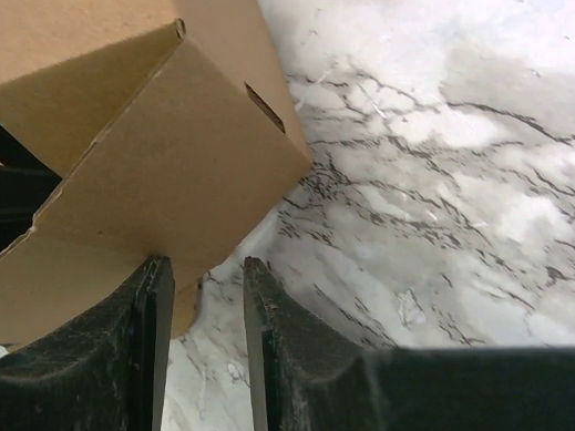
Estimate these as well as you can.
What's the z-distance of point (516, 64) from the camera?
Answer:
approximately 16 centimetres
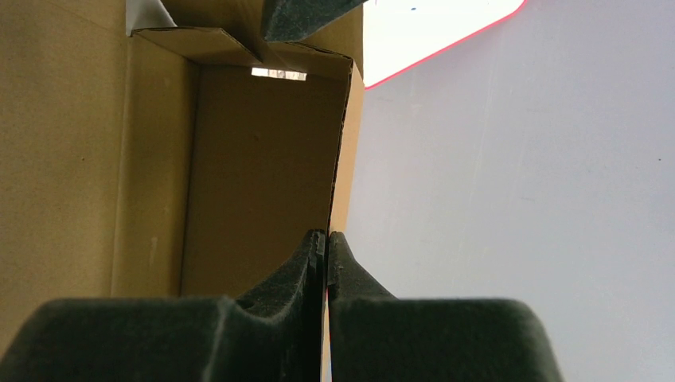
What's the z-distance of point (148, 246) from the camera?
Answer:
approximately 17 centimetres
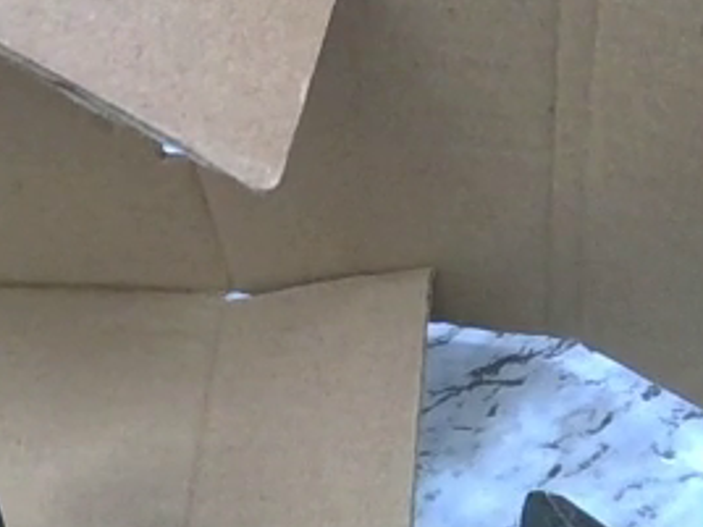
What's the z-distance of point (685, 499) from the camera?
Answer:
approximately 16 centimetres
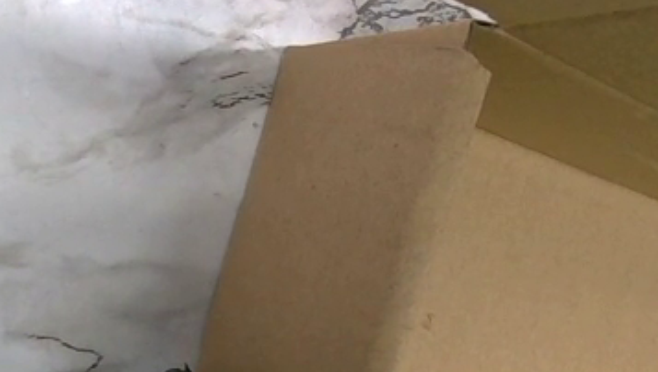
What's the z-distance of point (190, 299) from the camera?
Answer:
approximately 15 centimetres
